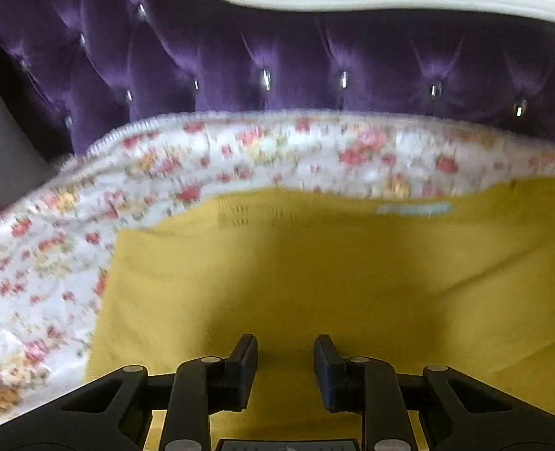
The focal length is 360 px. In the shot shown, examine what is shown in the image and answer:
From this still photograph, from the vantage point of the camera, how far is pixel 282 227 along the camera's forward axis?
227 mm

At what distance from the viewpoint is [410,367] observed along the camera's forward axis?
146mm

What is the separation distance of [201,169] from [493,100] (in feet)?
0.974

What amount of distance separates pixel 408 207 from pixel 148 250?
7.09 inches

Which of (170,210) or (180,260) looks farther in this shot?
(170,210)

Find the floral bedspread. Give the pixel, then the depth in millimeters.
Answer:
[29,278], 236 millimeters

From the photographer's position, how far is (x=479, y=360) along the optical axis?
0.465 ft

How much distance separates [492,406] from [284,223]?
17.6 cm

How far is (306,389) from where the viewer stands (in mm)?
145

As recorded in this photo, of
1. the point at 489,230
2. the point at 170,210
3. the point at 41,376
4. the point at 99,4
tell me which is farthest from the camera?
the point at 99,4

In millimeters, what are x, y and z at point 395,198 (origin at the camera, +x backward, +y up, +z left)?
(-249, 21, -86)

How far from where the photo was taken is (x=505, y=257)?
0.616 ft

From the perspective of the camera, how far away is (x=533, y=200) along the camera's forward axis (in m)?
0.227

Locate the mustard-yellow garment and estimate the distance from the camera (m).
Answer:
(386, 288), 0.182 m

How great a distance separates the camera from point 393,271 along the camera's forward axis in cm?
19.0

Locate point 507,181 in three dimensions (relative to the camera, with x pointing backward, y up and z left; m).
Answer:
(-0.254, 0.043, -0.193)

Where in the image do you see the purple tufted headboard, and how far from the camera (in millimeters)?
(291, 59), 366 millimeters

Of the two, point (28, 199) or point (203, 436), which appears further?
point (28, 199)

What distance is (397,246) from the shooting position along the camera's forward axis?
0.204 metres

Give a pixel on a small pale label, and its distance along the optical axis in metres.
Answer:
(413,208), 0.234 metres

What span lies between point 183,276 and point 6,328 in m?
0.152
